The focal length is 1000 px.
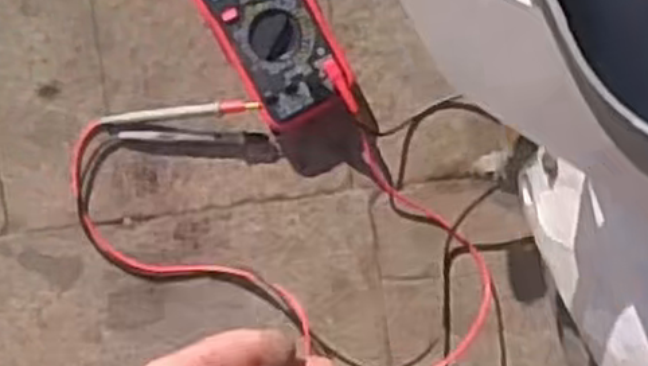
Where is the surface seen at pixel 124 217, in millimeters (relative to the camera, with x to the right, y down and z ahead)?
(-175, 30, 873)

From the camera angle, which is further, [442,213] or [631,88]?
[442,213]

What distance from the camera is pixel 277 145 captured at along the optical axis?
0.856 m

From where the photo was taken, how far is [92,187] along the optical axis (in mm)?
867

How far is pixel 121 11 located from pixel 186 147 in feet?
0.423

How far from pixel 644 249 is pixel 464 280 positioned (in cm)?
39.8

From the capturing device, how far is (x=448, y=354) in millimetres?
895

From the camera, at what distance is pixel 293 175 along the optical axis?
864mm

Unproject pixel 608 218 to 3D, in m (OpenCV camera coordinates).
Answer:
(0.138, 0.017, 0.494)

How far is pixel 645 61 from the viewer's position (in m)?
0.312

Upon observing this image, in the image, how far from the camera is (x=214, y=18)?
812mm

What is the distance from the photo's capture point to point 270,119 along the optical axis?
0.845m

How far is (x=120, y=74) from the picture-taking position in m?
0.852

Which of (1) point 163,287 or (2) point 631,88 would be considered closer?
(2) point 631,88

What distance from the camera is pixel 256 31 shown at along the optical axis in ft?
2.664

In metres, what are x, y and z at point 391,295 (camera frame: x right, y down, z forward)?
(0.059, 0.097, 0.886)

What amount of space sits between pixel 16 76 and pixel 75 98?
0.179 ft

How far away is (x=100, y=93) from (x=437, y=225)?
12.32 inches

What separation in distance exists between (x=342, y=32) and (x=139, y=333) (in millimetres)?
318

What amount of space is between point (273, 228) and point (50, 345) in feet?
0.734
